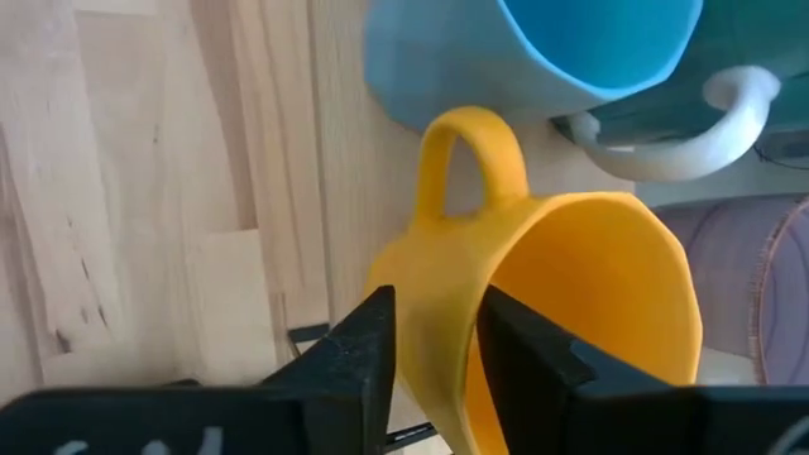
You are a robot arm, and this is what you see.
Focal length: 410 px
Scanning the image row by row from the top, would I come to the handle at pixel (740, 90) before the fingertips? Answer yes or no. Yes.
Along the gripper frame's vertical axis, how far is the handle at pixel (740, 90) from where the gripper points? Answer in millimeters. The gripper's vertical error to the handle at pixel (740, 90), expressed in its own frame, is 52 millimeters up.
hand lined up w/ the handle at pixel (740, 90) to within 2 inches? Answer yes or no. No
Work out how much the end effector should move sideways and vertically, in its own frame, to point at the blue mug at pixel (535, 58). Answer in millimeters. It's 26 millimeters right and 60 millimeters up in the gripper's frame.
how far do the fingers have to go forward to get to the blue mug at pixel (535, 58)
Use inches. I'd say 1 inch.
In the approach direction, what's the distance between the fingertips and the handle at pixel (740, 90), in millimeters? That'd be 48 millimeters.
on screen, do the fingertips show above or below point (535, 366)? The fingertips appear above point (535, 366) in the 2D image.
